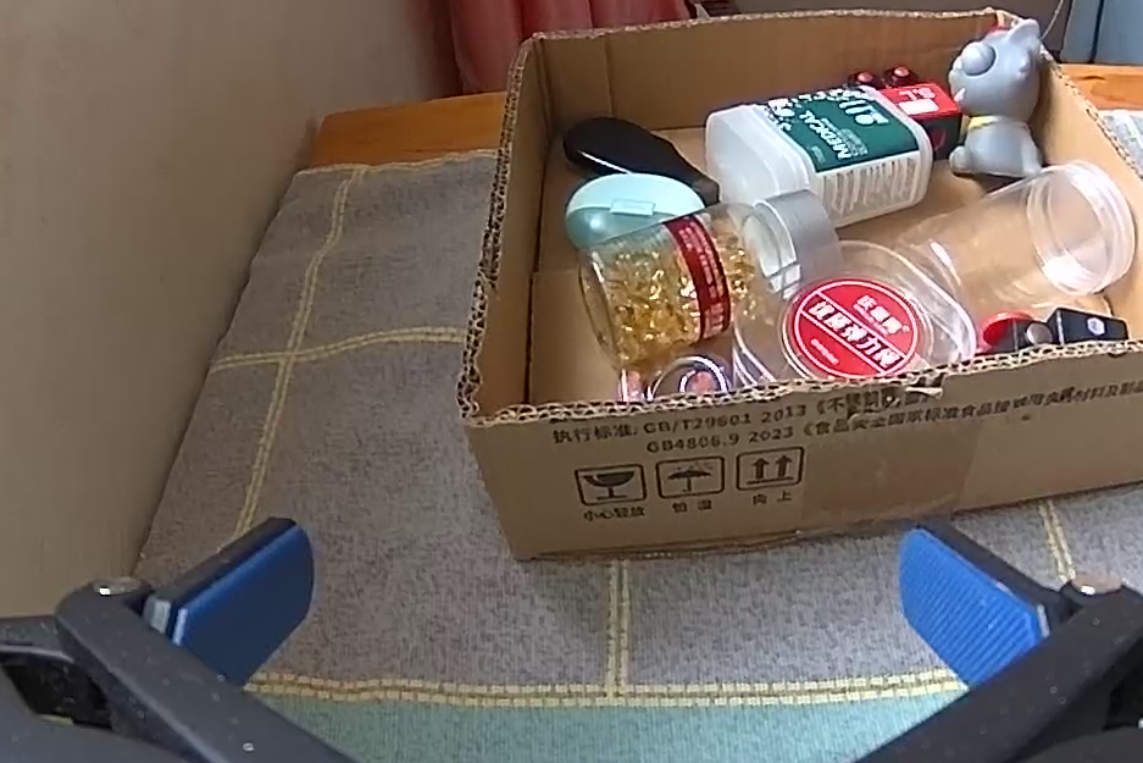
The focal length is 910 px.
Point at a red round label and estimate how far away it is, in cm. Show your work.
Position in the image: (850, 327)
Edge pixels: (784, 329), (920, 329)
Span in pixels = 920 − 784 = 136 px
True span ≈ 4.6 cm
Depth = focal length × true span ÷ span in pixels = 910 × 4.6 ÷ 136 = 30.8 cm
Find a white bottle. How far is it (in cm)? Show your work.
Position in the image: (850, 145)
Edge pixels: (716, 179), (929, 139)
Span in pixels = √((929 − 716)² + (179 − 139)²) = 217 px
True span ≈ 9.6 cm
Depth = focal length × true span ÷ span in pixels = 910 × 9.6 ÷ 217 = 40.3 cm
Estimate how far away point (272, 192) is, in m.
0.477
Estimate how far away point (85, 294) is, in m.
0.302
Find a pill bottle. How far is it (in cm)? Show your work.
Position in the image: (667, 289)
Edge pixels: (590, 320), (832, 224)
Span in pixels = √((832 − 590)² + (320 − 224)²) = 260 px
True span ≈ 9.5 cm
Depth = focal length × true span ÷ span in pixels = 910 × 9.5 ÷ 260 = 33.2 cm
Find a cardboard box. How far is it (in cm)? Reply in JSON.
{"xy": [587, 471], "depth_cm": 26.4}
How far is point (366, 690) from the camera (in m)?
0.271
